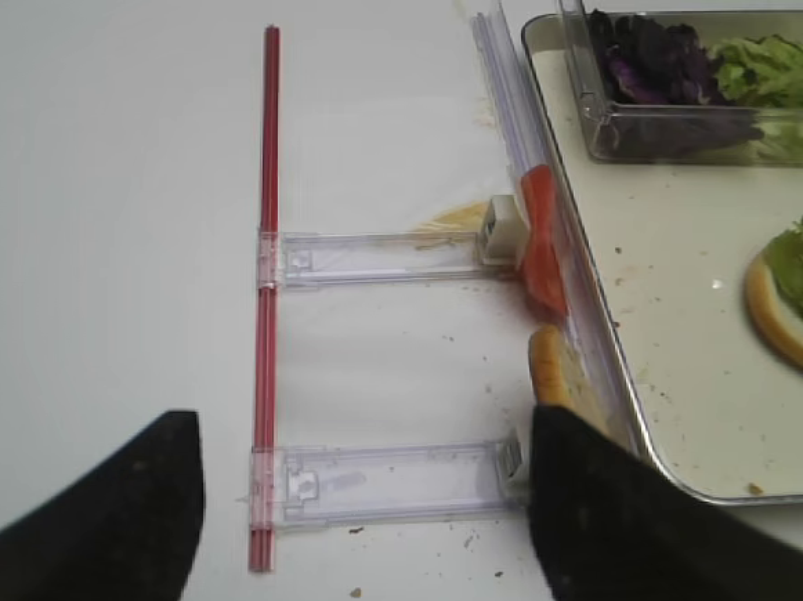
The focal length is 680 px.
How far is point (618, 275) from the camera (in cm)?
40.5
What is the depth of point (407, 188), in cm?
44.2
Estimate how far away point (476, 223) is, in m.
0.427
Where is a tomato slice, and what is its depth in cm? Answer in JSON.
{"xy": [541, 270], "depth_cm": 35.9}
